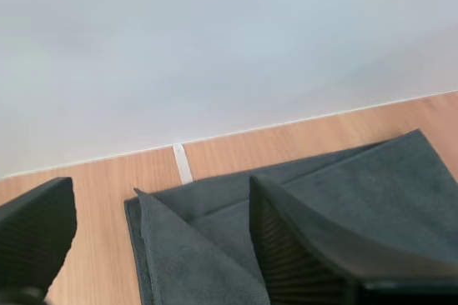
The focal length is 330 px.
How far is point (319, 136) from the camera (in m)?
0.38
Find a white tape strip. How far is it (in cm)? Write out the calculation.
Location: (184, 170)
Opposite edges: (177, 144), (187, 182)
Apparent span = sqrt((187 - 177)**2 + (182 - 144)**2) = 39 px
True span ~ 4.2 cm
Distance = focal length * true span / apparent span = 330 * 4.2 / 39 = 35.5 cm
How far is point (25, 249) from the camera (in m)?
0.09
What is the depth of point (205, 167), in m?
0.34
